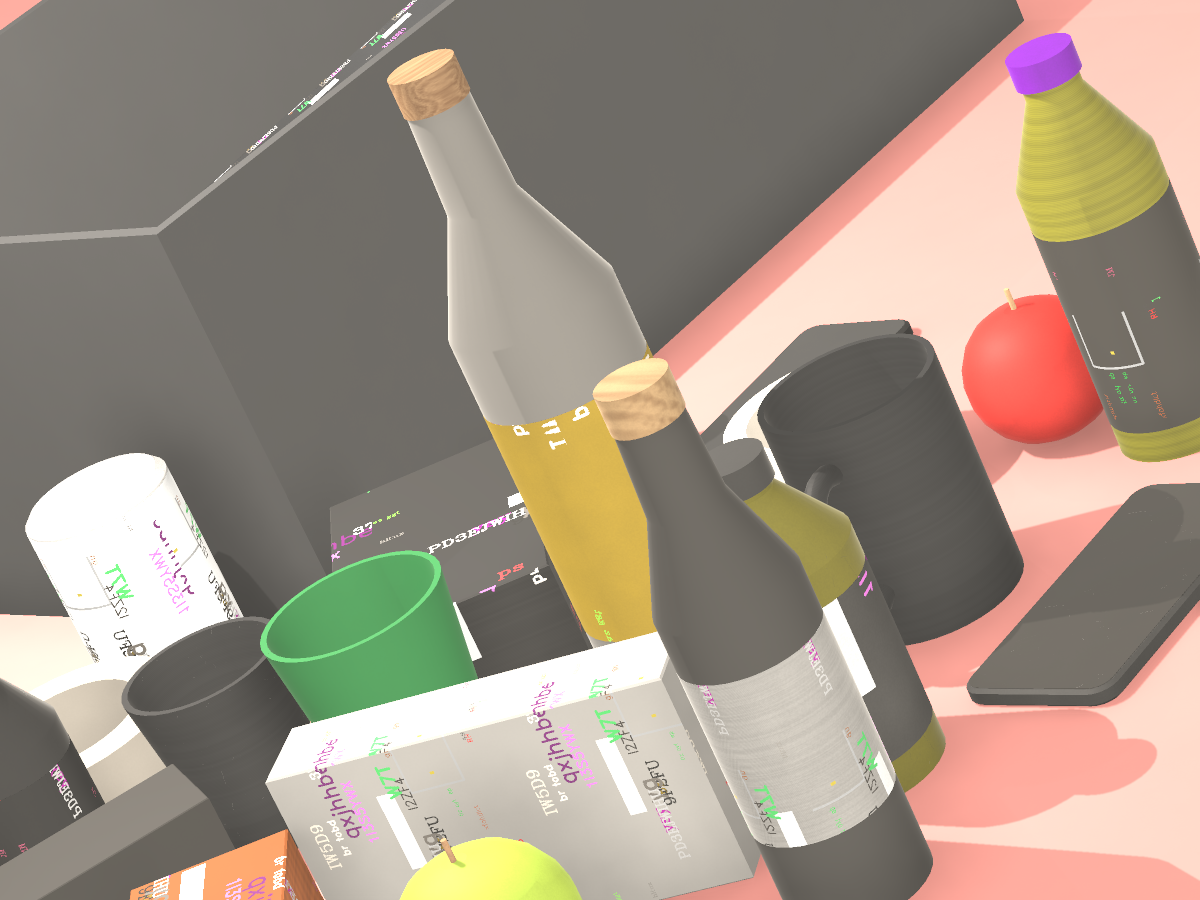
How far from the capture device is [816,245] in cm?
228.7

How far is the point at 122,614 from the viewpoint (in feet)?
6.785

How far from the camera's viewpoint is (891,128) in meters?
2.376

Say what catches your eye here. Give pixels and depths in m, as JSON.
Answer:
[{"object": "phone", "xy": [1103, 608], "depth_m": 1.792}]

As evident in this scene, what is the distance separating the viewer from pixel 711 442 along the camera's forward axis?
6.886 ft

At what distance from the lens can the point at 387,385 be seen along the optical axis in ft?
6.945

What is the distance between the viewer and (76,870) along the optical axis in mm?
1805

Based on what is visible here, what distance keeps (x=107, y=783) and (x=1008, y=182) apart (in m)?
0.594

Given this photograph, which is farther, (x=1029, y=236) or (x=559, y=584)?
(x=1029, y=236)

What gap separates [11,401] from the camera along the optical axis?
217.4cm

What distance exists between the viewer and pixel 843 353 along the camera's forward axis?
1.876 m

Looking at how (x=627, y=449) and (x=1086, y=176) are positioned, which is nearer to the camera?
(x=627, y=449)

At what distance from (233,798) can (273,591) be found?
240mm

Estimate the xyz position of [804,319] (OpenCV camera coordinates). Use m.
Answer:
(0.103, -0.066, 2.207)

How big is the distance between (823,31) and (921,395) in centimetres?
56.0

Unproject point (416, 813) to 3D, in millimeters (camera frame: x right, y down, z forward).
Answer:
(-73, 145, 1749)

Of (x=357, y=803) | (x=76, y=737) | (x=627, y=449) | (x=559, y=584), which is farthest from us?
(x=76, y=737)

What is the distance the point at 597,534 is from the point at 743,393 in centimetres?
30.4
